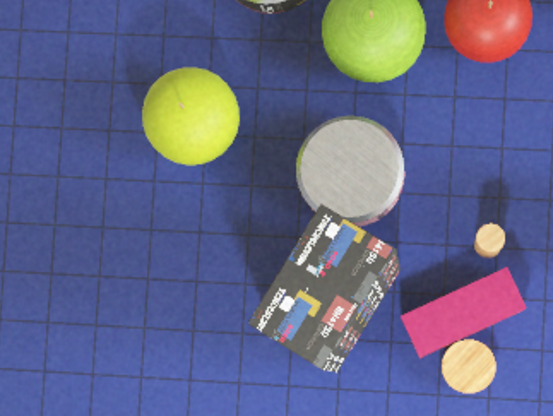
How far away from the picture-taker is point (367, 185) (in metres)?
1.02

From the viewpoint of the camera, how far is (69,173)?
108.8 cm

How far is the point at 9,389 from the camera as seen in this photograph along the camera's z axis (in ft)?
3.51

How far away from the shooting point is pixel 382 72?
1017mm

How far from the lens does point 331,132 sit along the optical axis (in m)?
1.03

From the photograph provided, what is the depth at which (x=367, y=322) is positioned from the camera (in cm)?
103.6

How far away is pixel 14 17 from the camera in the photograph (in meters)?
1.11
